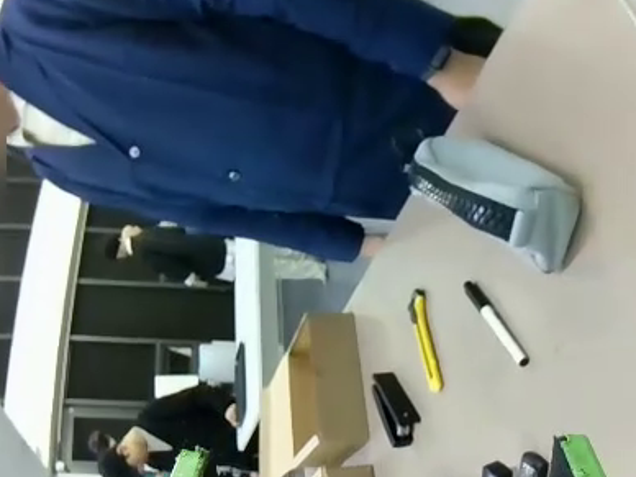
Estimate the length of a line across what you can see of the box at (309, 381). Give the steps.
True span ~ 25.8 cm
Edges: (306, 316), (315, 465)
Apparent span = sqrt((315 - 306)**2 + (465 - 316)**2) = 149 px
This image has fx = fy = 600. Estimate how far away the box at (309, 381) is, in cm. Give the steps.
Distance from the camera = focal length * true span / apparent span = 600 * 25.8 / 149 = 103.9 cm
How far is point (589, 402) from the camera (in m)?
0.461
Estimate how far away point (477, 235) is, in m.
0.657
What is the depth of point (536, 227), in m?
0.469
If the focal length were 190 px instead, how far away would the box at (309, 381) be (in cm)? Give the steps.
Distance from the camera = focal length * true span / apparent span = 190 * 25.8 / 149 = 32.9 cm
